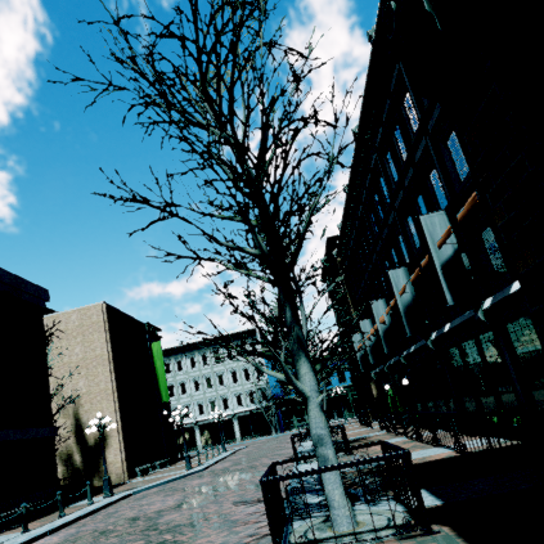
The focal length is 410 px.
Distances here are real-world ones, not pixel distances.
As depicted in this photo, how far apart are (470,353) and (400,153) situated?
8.03 metres

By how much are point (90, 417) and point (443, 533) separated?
2499cm

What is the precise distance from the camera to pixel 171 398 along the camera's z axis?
165ft

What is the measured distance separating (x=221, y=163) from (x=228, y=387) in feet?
154

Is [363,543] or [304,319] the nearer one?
[363,543]

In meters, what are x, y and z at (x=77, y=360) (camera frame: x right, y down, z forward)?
(-12.98, 6.02, 26.16)

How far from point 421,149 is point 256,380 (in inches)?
1590

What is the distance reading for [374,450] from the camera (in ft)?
46.8

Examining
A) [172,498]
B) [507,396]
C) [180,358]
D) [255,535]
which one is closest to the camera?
[255,535]

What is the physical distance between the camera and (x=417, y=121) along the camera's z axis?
49.2 feet

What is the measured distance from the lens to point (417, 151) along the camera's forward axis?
15084 millimetres

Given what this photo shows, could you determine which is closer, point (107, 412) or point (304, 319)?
point (304, 319)

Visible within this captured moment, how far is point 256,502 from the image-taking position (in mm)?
9814

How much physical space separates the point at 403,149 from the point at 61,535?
17420mm

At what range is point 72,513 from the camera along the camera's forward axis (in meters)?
13.4

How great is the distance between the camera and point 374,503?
6949mm

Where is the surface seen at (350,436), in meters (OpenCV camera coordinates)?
(4.39, 9.37, 22.42)

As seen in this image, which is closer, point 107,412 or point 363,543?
point 363,543

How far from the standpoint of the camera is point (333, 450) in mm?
6167

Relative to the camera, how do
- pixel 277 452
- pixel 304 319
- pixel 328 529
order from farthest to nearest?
pixel 277 452 → pixel 304 319 → pixel 328 529

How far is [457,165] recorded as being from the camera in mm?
12767

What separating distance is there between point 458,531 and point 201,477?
15.6 metres

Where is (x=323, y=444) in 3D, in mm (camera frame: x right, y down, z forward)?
(796, 2708, 6159)
